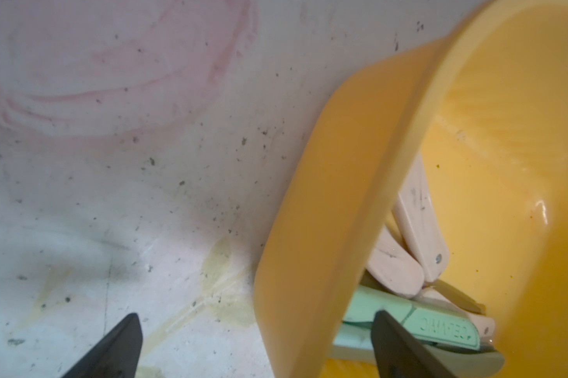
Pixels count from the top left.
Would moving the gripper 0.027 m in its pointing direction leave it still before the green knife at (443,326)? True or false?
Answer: True
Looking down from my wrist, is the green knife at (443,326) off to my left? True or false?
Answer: False
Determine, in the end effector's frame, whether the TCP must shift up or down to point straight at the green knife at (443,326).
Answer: Down
